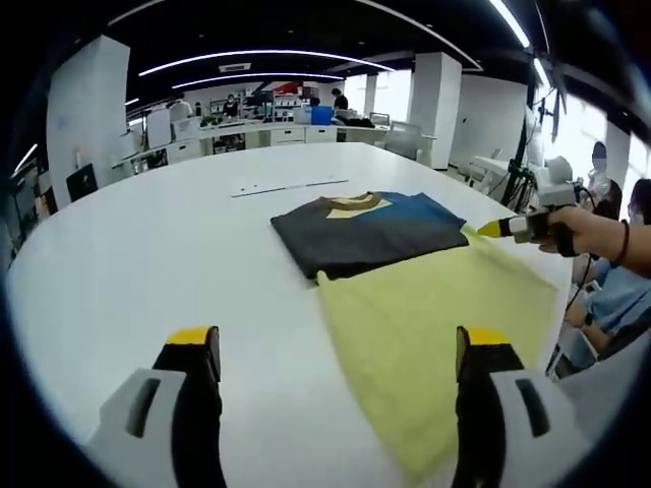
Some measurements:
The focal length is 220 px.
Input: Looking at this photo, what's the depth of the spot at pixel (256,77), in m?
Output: The camera is 4.525 m from the spot at pixel (256,77).
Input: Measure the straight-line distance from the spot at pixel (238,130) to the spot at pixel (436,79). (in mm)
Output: Estimated: 3673 mm.
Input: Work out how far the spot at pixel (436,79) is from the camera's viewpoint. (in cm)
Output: Somewhere near 293.5 cm.
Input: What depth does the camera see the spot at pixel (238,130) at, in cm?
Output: Somewhere near 206.1 cm.
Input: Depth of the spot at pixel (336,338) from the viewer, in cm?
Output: The depth is 18.2 cm.
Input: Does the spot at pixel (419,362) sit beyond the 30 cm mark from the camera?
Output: No
